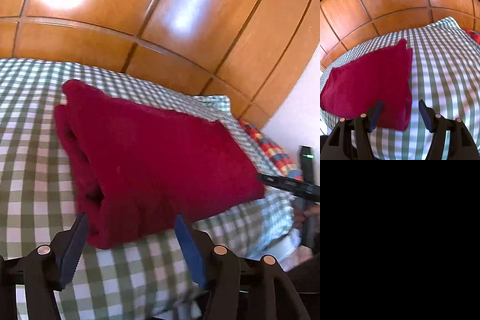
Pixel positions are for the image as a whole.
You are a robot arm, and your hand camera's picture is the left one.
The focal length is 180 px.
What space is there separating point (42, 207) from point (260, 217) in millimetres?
428

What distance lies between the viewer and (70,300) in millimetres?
109

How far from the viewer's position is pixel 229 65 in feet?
2.436

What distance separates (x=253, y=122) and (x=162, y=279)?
1.292 m

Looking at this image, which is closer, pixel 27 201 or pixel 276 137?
pixel 27 201

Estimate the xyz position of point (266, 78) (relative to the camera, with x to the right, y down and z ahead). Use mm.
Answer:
(685, -508, 892)

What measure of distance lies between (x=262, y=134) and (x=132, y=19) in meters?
0.819

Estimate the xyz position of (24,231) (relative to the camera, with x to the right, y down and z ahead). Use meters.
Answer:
(-0.129, 0.069, 0.127)

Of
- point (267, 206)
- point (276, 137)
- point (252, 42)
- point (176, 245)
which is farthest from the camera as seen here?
point (276, 137)

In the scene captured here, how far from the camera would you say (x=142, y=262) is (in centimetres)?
17.0

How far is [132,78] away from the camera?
556mm

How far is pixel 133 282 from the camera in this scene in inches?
6.00

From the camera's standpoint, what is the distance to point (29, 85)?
287mm

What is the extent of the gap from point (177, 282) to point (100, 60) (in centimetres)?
64.3

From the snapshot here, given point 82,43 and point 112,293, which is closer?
point 112,293

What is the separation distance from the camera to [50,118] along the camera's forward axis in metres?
0.253

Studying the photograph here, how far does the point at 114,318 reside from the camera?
0.411 ft
